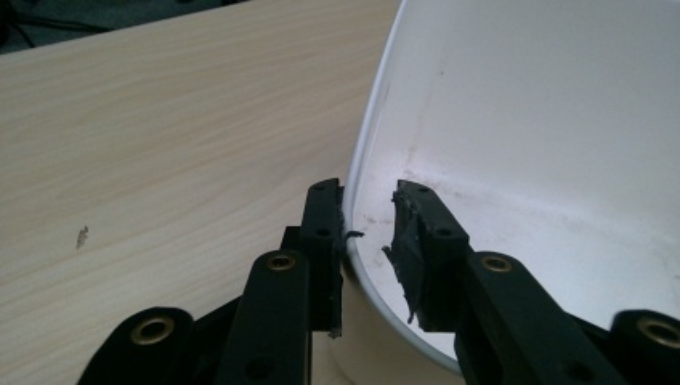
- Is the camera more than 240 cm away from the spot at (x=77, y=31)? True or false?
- false
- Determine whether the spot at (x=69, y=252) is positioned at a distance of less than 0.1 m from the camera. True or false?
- false
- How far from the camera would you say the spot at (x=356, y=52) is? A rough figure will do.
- 36 cm
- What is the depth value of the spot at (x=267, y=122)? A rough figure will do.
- 30 cm
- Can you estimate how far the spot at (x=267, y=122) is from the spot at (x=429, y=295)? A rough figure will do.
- 24 cm
